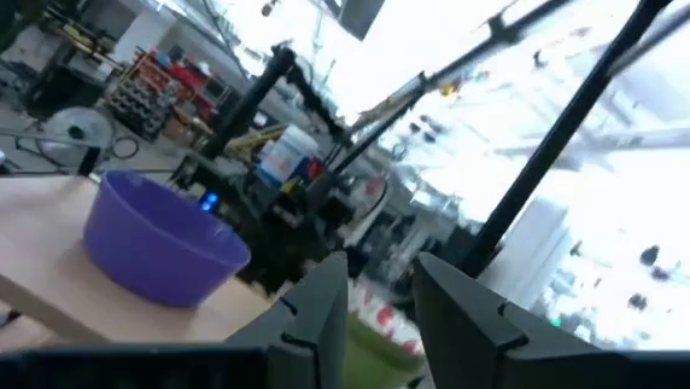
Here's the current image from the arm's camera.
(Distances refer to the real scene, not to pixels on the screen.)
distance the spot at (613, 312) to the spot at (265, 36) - 3.1m
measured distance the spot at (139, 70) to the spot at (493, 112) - 2.5m
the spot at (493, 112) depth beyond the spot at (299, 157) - 2.0m
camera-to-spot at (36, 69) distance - 2.2m
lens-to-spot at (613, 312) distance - 2.6m
